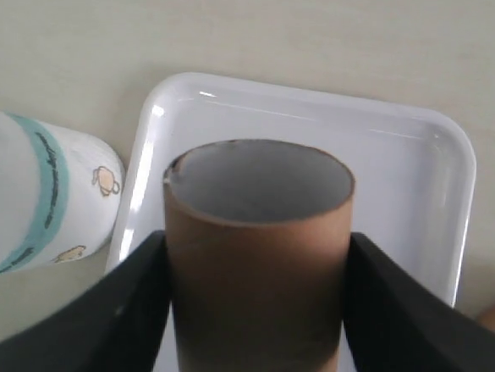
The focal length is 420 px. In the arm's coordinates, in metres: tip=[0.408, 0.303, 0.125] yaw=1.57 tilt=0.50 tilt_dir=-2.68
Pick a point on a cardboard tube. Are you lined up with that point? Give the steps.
Cardboard tube: at (256, 297)
Going straight down, the gripper lands at: (258, 262)
Error right in the image: about 0.007 m
Error up in the image: about -0.001 m
Image right, in the arm's axes = (cos(yaw), sin(yaw)) = (cos(1.57), sin(1.57)) = (0.001, 1.000)
Image up, in the arm's axes = (-sin(yaw), cos(yaw)) = (-1.000, 0.001)
Move = error right * image right + error up * image up = 0.007 * (0.001, 1.000) + (-0.001) * (-1.000, 0.001) = (0.001, 0.007) m
Target = tip + move = (0.408, 0.303) + (0.001, 0.007) = (0.409, 0.310) m
Length of the move = sqrt(0.001^2 + 0.007^2) = 0.007 m
Lined up (within 0.02 m)? 0.007 < 0.02, so yes
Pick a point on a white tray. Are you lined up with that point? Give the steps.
White tray: at (410, 159)
Going straight down, the gripper lands at: (258, 262)
Error right in the image: about 0.058 m
Error up in the image: about 0.039 m
Image right, in the arm's axes = (cos(yaw), sin(yaw)) = (cos(1.57), sin(1.57)) = (0.001, 1.000)
Image up, in the arm's axes = (-sin(yaw), cos(yaw)) = (-1.000, 0.001)
Move = error right * image right + error up * image up = 0.058 * (0.001, 1.000) + 0.039 * (-1.000, 0.001) = (-0.039, 0.058) m
Target = tip + move = (0.408, 0.303) + (-0.039, 0.058) = (0.369, 0.361) m
Length of the move = sqrt((-0.039)^2 + 0.058^2) = 0.070 m
Lined up (within 0.02 m)? 0.070 >= 0.02, so no
